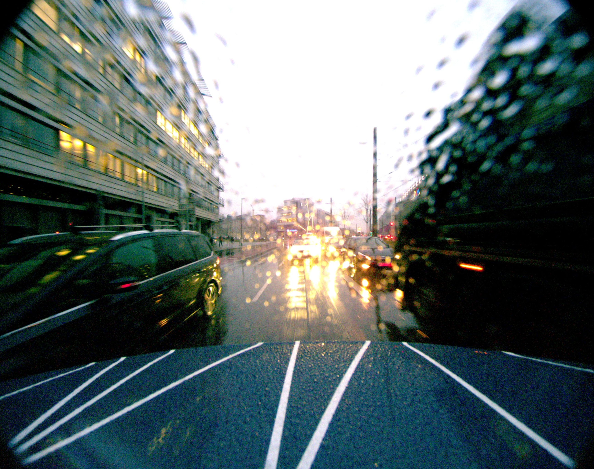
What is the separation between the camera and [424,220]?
2.82m

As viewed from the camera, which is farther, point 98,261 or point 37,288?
point 37,288

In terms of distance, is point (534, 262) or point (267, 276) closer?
point (534, 262)

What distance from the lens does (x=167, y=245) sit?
131 inches

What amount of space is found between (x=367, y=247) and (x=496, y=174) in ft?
26.6

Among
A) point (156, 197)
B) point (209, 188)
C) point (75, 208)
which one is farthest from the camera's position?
point (209, 188)

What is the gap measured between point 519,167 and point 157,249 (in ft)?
14.3

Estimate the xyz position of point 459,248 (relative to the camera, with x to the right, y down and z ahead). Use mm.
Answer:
(1753, 129, 2272)

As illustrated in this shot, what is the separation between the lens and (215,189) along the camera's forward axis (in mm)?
38343

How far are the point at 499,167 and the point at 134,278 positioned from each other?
4214mm

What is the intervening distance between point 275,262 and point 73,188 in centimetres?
1229

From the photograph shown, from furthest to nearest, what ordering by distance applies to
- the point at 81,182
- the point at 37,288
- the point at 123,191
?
the point at 123,191 > the point at 81,182 > the point at 37,288

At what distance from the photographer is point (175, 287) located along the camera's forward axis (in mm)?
3111

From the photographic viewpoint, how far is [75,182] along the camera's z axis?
473 inches

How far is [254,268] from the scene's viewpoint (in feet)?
36.6

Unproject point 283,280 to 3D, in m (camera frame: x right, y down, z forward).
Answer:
(-0.57, 1.68, 7.95)

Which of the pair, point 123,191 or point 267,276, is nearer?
point 267,276

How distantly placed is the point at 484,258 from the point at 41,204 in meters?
18.2

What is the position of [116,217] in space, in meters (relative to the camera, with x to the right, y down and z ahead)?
(-14.57, -1.53, 16.73)

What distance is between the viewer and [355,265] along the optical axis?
28.0ft

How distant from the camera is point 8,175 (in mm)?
9054

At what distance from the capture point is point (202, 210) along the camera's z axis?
3143cm

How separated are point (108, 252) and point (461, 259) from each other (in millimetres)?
3960
